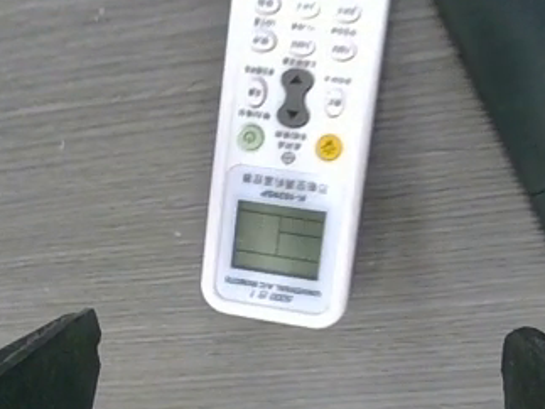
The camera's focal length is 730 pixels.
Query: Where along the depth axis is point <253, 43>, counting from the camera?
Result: approx. 0.232m
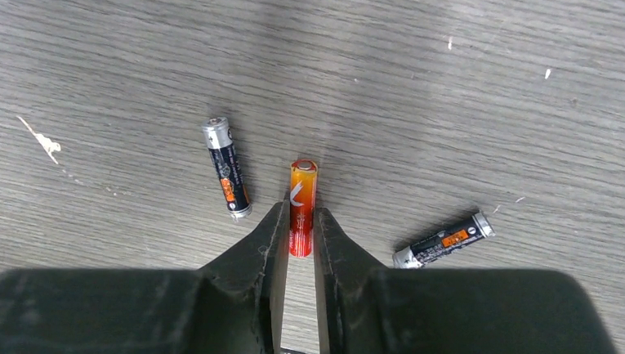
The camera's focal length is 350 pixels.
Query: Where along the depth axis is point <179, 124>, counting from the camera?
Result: approx. 0.140m
